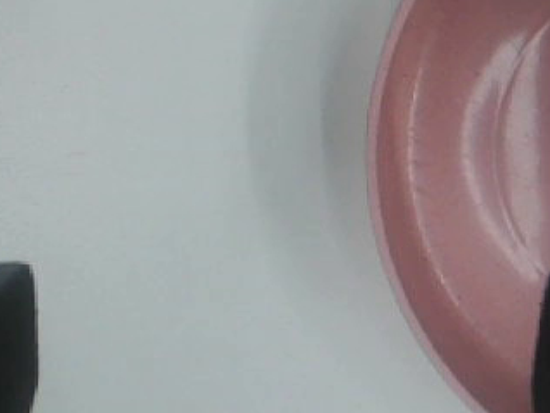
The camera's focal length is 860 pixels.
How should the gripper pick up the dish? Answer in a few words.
Grip it gently by the rim.

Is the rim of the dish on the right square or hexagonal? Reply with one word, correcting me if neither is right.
Round

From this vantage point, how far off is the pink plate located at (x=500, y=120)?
26.0 centimetres

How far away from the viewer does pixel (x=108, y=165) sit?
26.6 centimetres

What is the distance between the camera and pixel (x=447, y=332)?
26.5 centimetres

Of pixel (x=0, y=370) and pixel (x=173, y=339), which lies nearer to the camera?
Pixel (x=0, y=370)

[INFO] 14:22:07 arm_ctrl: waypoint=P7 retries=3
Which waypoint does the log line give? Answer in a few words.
Waypoint P7

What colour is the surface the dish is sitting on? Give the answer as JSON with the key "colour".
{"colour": "white"}

